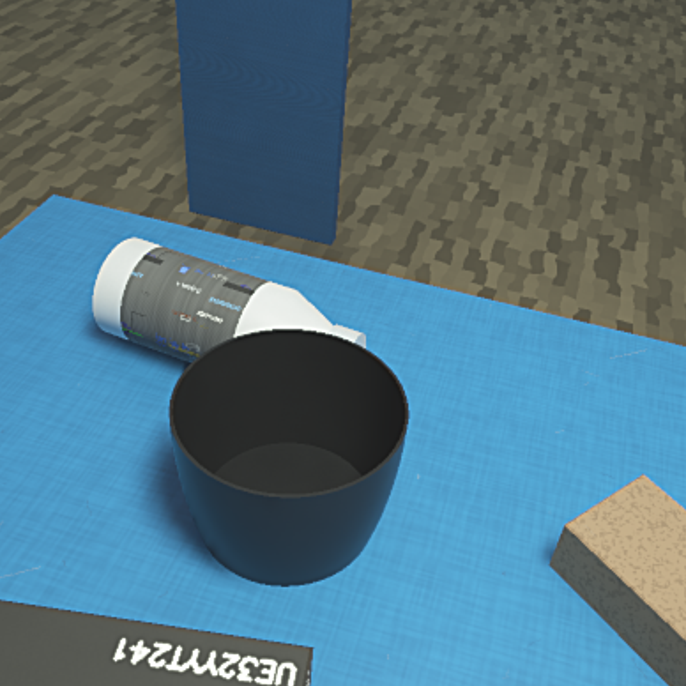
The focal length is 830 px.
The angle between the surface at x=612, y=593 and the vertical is 0°.
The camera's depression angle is 40°.
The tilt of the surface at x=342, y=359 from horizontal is 88°.
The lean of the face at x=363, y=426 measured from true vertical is 8°.
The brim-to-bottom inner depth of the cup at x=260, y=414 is 5.9 centimetres.
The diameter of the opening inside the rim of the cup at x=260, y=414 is 8.4 centimetres.
